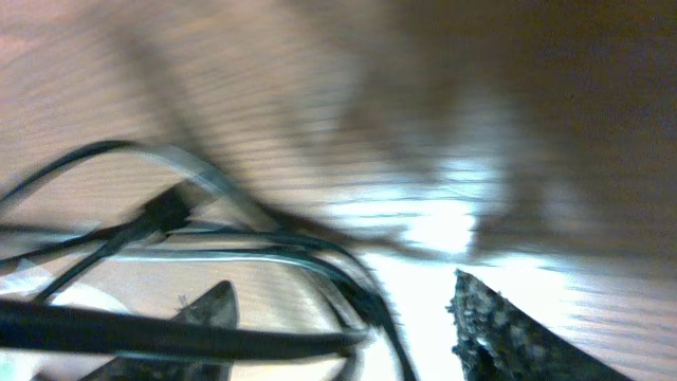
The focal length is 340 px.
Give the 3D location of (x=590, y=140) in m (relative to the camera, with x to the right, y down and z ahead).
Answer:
(0.058, -0.011, 0.077)

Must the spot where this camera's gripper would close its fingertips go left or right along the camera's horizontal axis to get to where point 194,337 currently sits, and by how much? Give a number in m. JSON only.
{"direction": "left", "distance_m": 0.027}

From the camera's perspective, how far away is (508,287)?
10.3 centimetres

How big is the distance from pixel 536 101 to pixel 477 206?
3.2cm

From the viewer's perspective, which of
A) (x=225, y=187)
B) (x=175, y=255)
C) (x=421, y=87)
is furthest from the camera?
(x=175, y=255)

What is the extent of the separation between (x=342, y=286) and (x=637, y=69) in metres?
0.103

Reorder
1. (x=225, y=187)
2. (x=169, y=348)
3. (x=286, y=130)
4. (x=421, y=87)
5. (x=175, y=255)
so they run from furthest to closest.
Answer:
(x=175, y=255)
(x=225, y=187)
(x=286, y=130)
(x=421, y=87)
(x=169, y=348)

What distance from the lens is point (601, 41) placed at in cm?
6.9

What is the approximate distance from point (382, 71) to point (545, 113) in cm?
4.1

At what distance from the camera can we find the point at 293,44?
100 mm

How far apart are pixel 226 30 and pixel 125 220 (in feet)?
0.473

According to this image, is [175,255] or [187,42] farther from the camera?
[175,255]

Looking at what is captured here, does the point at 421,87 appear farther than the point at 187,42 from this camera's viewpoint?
No

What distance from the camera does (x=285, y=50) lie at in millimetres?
102

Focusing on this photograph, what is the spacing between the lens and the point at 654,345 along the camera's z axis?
90mm

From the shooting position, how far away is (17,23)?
0.161m

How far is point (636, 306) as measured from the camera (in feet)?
0.289

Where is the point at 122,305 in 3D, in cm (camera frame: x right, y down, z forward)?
(-16.4, 8.9, 26.2)

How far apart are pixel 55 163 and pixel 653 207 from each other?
0.277m

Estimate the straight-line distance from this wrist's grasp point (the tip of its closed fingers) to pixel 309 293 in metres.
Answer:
0.052

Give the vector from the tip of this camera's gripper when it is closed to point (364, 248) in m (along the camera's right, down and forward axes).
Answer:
(0.011, -0.014, 0.028)

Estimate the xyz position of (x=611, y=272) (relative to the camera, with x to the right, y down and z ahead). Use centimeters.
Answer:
(7.1, 2.1, 8.7)

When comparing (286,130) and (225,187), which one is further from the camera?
(225,187)

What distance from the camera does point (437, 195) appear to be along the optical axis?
0.100m

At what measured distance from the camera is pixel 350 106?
0.330 feet

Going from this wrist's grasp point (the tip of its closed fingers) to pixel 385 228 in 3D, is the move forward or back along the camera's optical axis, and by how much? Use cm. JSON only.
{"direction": "forward", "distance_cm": 2.0}
